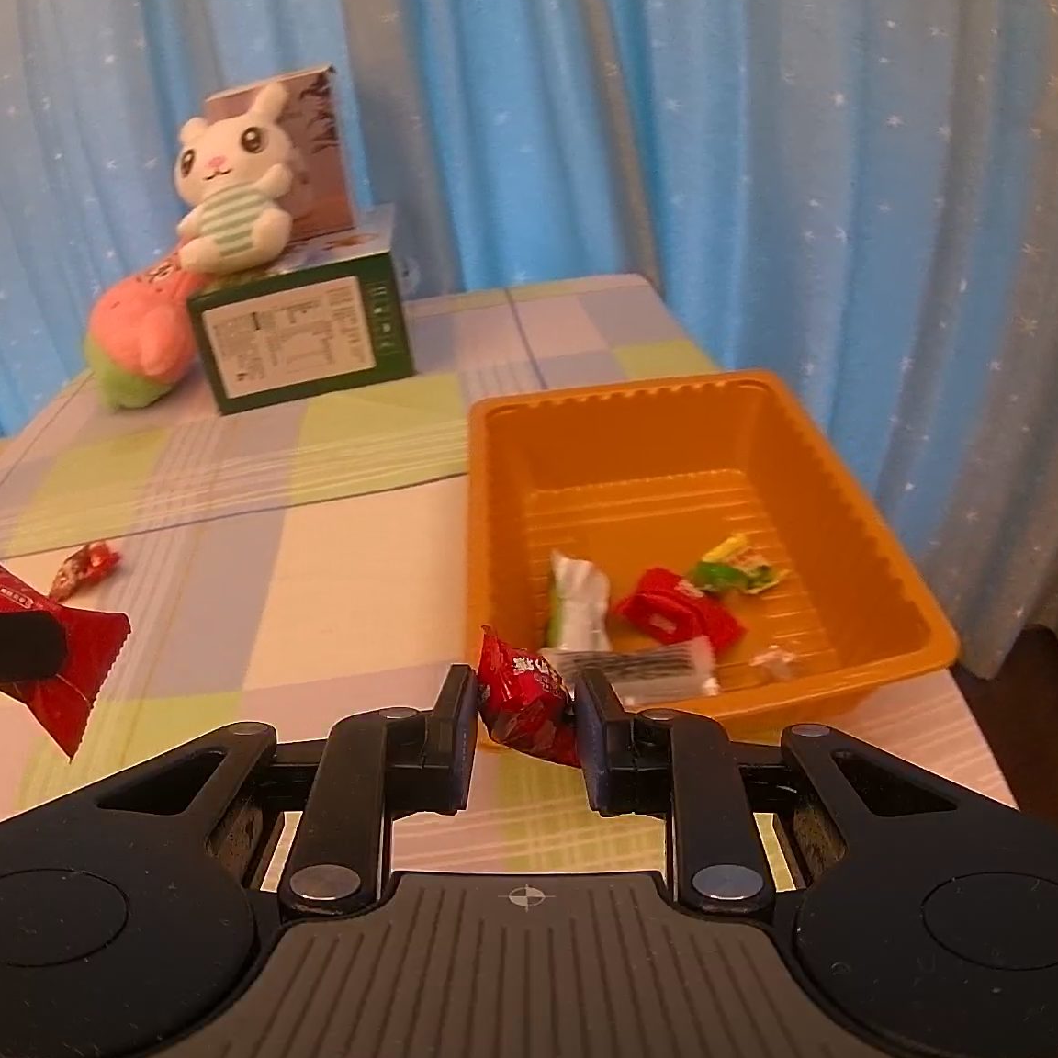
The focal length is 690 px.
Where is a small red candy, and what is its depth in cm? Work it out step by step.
Pixel: (667, 607)
Opposite edges: (636, 586), (726, 647)
Apparent size = sqrt((726 - 636)^2 + (647 - 586)^2) = 109 px
Actual size: about 5.9 cm
Depth = focal length * actual size / apparent size = 690 * 5.9 / 109 = 37.3 cm
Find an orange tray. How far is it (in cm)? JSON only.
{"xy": [642, 475], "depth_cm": 48.7}
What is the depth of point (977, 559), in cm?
107.3
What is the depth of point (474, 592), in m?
0.328
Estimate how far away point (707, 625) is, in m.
0.350
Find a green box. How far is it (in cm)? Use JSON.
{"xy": [315, 321], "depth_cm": 61.1}
